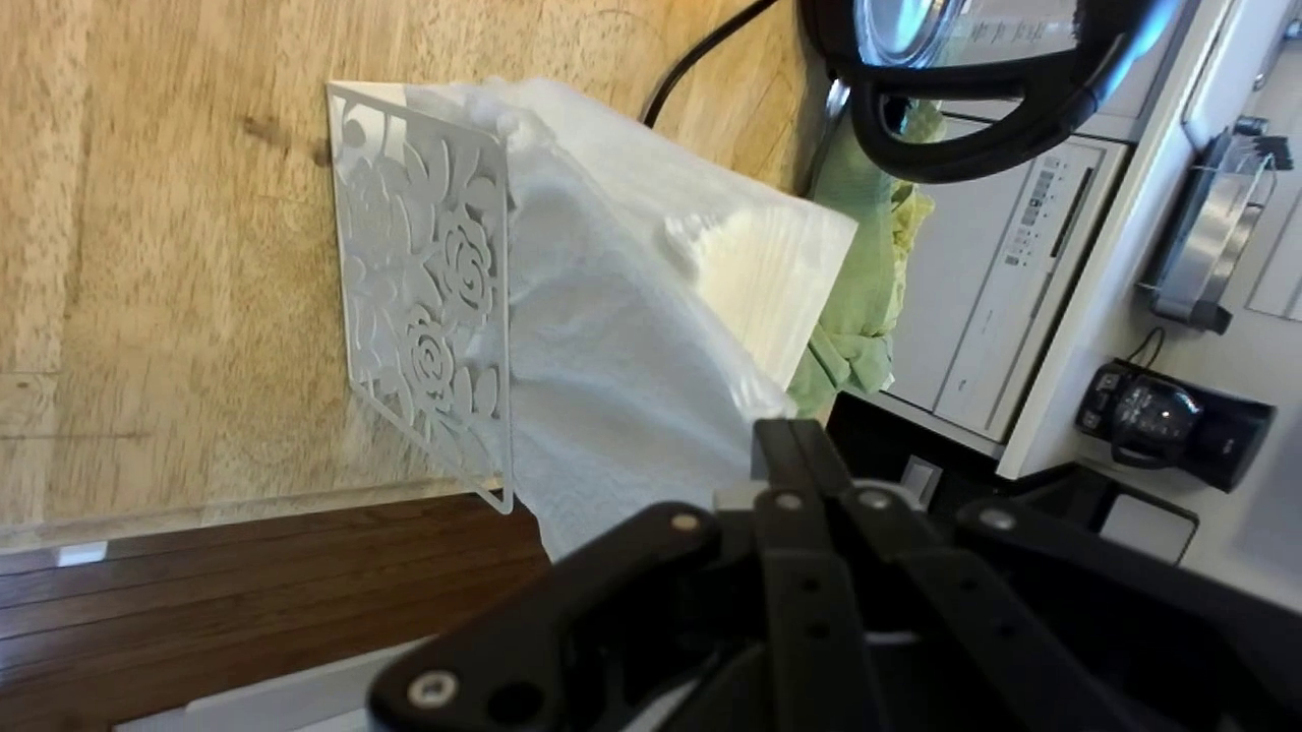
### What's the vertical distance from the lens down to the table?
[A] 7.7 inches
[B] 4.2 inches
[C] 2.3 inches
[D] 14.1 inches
D

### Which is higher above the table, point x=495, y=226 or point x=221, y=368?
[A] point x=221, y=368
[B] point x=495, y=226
B

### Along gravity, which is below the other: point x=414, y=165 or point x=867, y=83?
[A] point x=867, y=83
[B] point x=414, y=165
A

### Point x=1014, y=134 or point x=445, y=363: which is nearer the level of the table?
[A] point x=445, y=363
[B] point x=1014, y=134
A

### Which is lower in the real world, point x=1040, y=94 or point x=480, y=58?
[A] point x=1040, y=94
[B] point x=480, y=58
B

